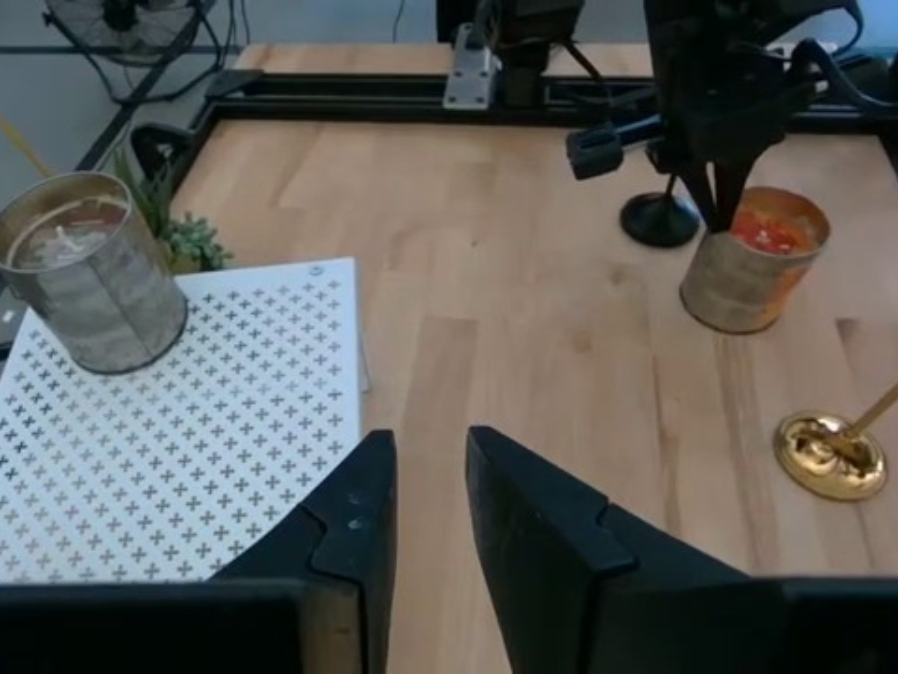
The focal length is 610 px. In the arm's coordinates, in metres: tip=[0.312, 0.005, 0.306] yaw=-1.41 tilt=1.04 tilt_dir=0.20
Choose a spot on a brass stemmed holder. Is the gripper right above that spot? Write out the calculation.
Brass stemmed holder: at (825, 448)
Going straight down, the gripper lands: below the picture
Offset right in the picture ≈ 0.285 m
Offset up in the picture ≈ 0.153 m
Picture right, in the arm's axes = (cos(yaw), sin(yaw)) = (cos(-1.41), sin(-1.41)) = (0.160, -0.987)
Picture up, in the arm's axes = (-sin(yaw), cos(yaw)) = (0.987, 0.160)
Move = offset right × picture right + offset up × picture up = 0.285 × (0.160, -0.987) + 0.153 × (0.987, 0.160) = (0.197, -0.257) m
Target = tip + move = (0.312, 0.005) + (0.197, -0.257) = (0.509, -0.252) m
Length of the move = √(0.197² + (-0.257)²) = 0.324 m
Lined up (within 0.02 m)? 0.324 ≥ 0.02, so no
